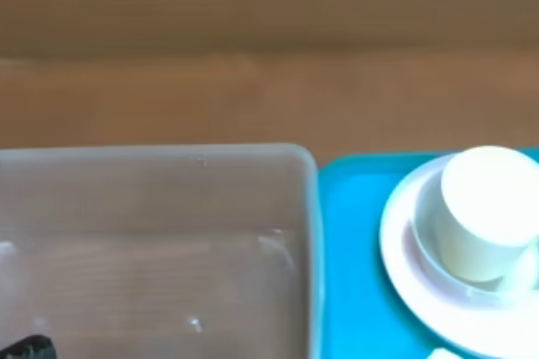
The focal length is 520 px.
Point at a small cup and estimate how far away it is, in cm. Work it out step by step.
Location: (496, 205)
Opposite edges: (441, 260), (533, 160)
Apparent size = √((533 - 441)² + (260 - 160)²) = 136 px
True size ≈ 9.7 cm
Depth = focal length × true size / apparent size = 520 × 9.7 / 136 = 37.1 cm
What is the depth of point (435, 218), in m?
0.383
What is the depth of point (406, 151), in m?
0.503
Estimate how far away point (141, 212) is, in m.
0.441
